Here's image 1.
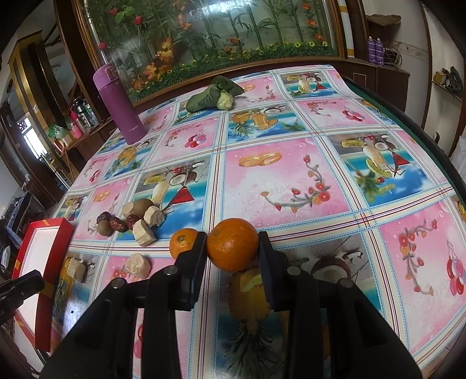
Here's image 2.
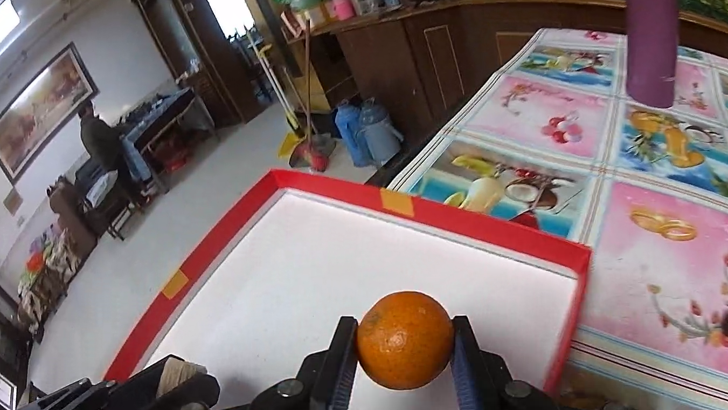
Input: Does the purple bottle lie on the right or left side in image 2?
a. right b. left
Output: a
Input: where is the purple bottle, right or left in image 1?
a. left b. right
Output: a
